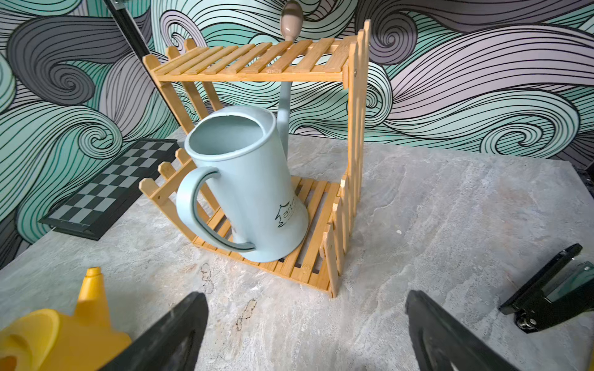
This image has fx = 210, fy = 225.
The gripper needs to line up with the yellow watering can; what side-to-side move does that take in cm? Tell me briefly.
Roughly 26.5 centimetres left.
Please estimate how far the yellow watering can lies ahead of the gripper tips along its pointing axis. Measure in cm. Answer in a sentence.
It's 8.3 centimetres.
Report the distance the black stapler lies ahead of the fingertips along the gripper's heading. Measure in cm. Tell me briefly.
10.5 centimetres in the pointing direction.
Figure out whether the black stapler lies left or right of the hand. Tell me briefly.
Right, as far as I can tell.
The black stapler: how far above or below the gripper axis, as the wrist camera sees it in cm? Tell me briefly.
Target offset 15.4 centimetres down.
